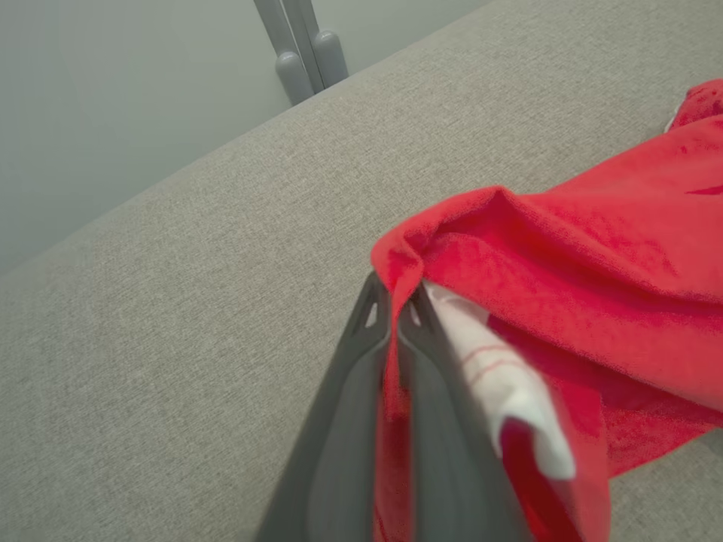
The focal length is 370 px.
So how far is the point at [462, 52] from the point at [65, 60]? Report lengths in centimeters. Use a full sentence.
Between the point at [462, 52] and the point at [65, 60], the distance is 42.3 cm.

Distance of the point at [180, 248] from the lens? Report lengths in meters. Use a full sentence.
In this image, the depth of the point at [180, 248] is roughly 0.243 m.

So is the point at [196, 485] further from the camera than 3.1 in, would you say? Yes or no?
Yes

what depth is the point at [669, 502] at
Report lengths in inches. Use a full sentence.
From the lens, the point at [669, 502] is about 5.5 in away.

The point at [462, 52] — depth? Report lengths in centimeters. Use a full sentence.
From the viewpoint of this photo, the point at [462, 52] is 28.7 cm away.

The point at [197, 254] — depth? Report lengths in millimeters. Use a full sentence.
The camera sees the point at [197, 254] at a depth of 237 mm.

